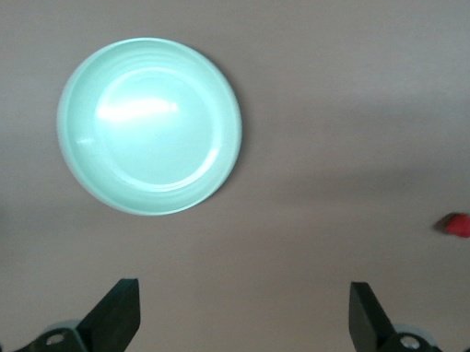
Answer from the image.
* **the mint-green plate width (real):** 20.3 centimetres
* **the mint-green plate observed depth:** 41.8 centimetres
